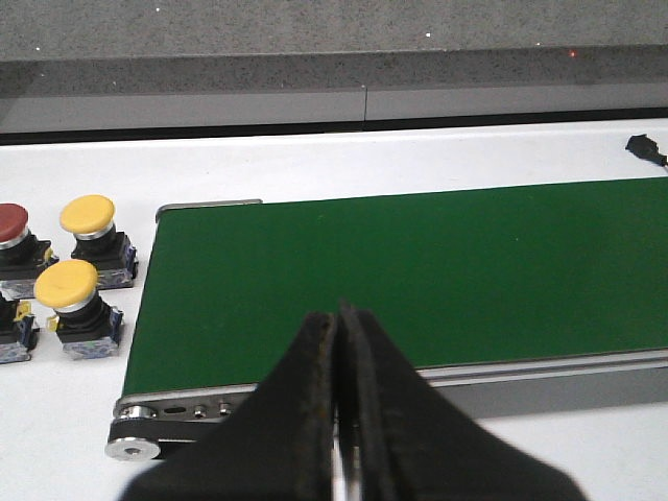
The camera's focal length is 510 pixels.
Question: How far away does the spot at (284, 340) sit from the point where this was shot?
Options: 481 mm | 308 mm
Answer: 308 mm

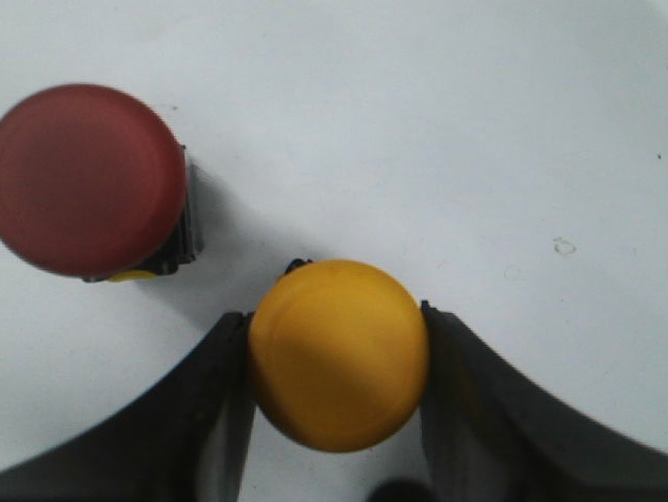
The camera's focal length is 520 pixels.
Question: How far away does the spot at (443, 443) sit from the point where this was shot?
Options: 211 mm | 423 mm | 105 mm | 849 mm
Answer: 105 mm

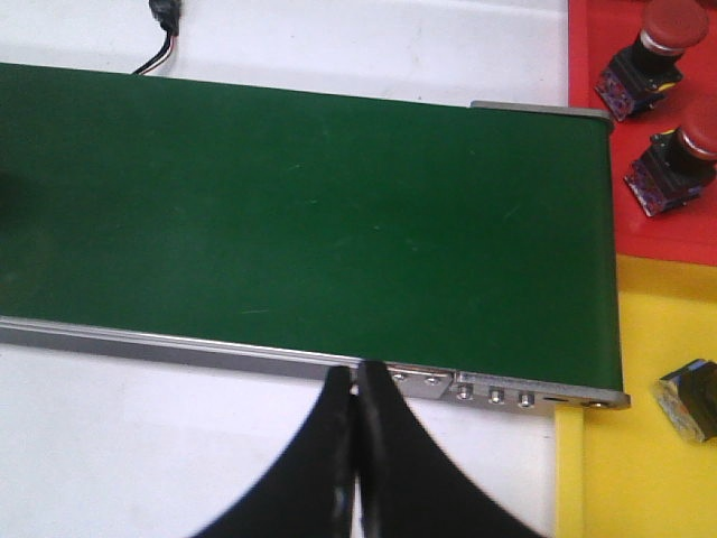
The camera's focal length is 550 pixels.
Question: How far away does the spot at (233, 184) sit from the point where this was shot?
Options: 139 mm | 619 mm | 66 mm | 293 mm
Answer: 293 mm

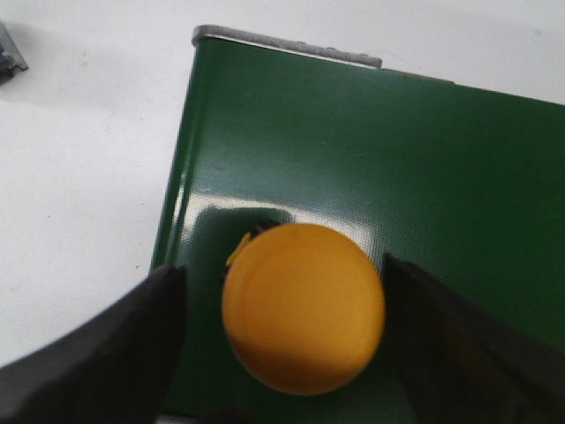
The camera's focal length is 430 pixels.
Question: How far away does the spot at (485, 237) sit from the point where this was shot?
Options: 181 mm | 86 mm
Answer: 181 mm

